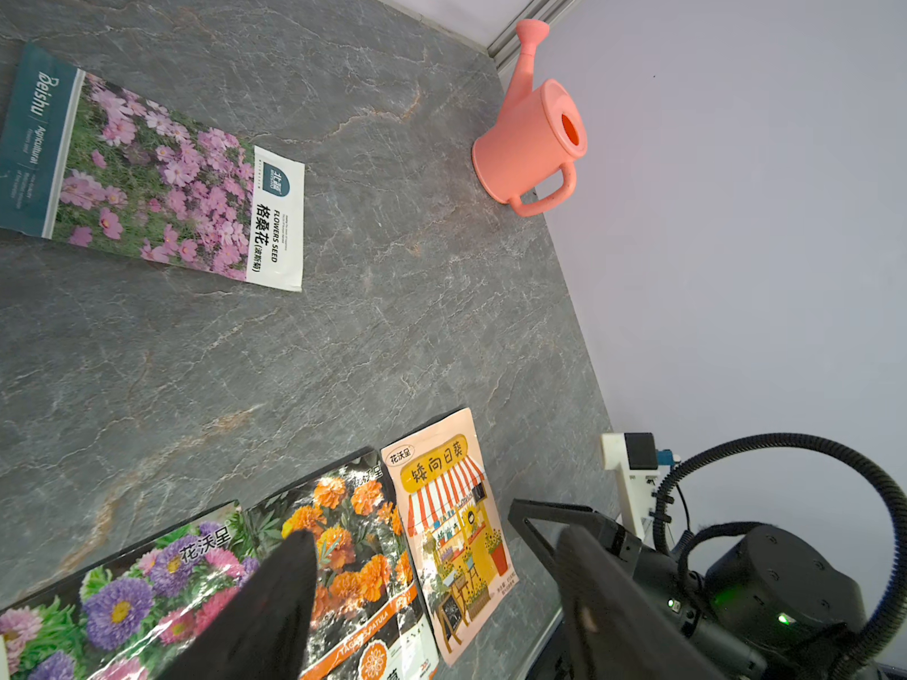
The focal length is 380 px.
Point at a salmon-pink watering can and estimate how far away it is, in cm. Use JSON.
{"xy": [535, 140], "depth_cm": 46.2}
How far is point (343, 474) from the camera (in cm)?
29.6
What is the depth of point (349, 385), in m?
0.322
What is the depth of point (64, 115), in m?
0.231
